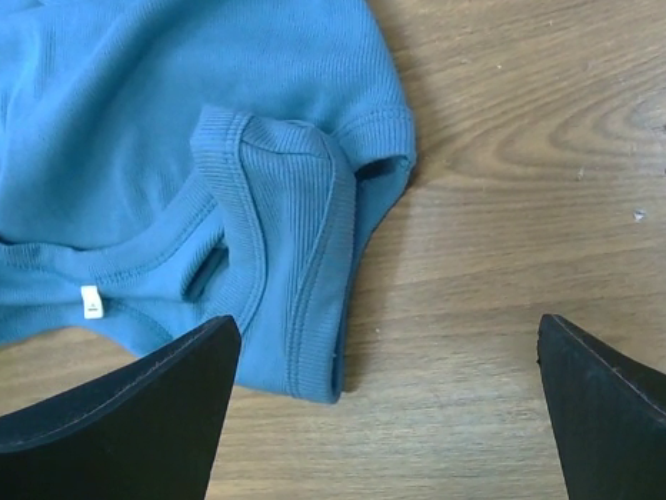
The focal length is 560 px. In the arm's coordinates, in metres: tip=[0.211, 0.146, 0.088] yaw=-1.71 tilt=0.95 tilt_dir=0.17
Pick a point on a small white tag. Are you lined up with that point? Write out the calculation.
Small white tag: pixel (87, 290)
Spot straight below the gripper: (470, 310)
Offset right in the image ~ -0.190 m
Offset up in the image ~ 0.009 m
Image right, in the arm's axes = (cos(yaw), sin(yaw)) = (cos(-1.71), sin(-1.71)) = (-0.139, -0.990)
Image up, in the arm's axes = (-sin(yaw), cos(yaw)) = (0.990, -0.139)
Move = offset right * image right + offset up * image up = -0.190 * (-0.139, -0.990) + 0.009 * (0.990, -0.139) = (0.035, 0.187) m
New position = tip + move = (0.211, 0.146) + (0.035, 0.187) = (0.246, 0.333) m
Length of the move = sqrt(0.035**2 + 0.187**2) = 0.190 m
Lined up (within 0.02 m)? 0.190 >= 0.02, so no
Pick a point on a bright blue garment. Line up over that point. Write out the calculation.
Bright blue garment: pixel (180, 126)
Spot straight below the gripper: (470, 310)
Offset right in the image ~ -0.127 m
Offset up in the image ~ 0.082 m
Image right, in the arm's axes = (cos(yaw), sin(yaw)) = (cos(-1.71), sin(-1.71)) = (-0.139, -0.990)
Image up, in the arm's axes = (-sin(yaw), cos(yaw)) = (0.990, -0.139)
Move = offset right * image right + offset up * image up = -0.127 * (-0.139, -0.990) + 0.082 * (0.990, -0.139) = (0.099, 0.114) m
New position = tip + move = (0.211, 0.146) + (0.099, 0.114) = (0.310, 0.260) m
Length of the move = sqrt(0.099**2 + 0.114**2) = 0.151 m
Lined up before the move (within 0.02 m)? 0.151 >= 0.02, so no
